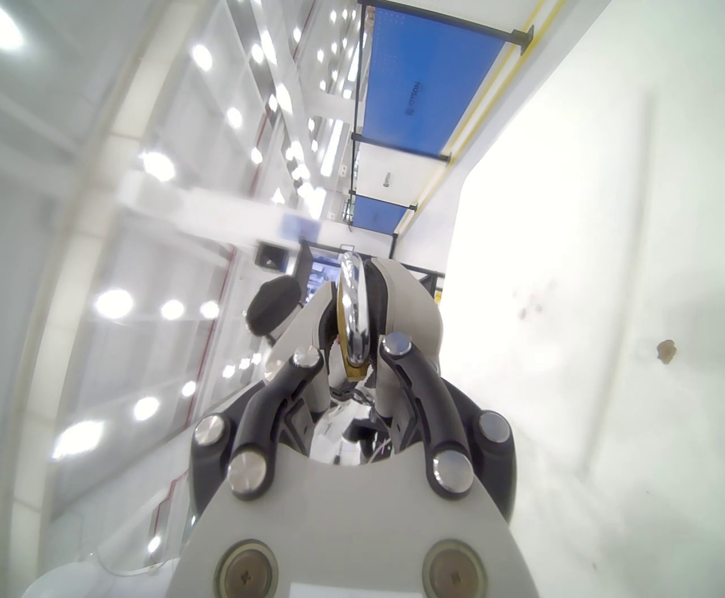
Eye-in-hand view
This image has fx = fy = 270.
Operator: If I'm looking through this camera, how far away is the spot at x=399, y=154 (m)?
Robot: about 3.275 m
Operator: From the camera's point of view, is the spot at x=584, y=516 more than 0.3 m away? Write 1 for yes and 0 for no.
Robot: 0
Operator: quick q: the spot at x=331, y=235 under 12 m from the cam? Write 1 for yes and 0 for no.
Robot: 1
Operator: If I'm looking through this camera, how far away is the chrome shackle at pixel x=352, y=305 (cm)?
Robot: about 10.2 cm
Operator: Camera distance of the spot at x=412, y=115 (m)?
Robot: about 2.646 m
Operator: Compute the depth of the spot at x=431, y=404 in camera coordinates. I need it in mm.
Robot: about 73 mm
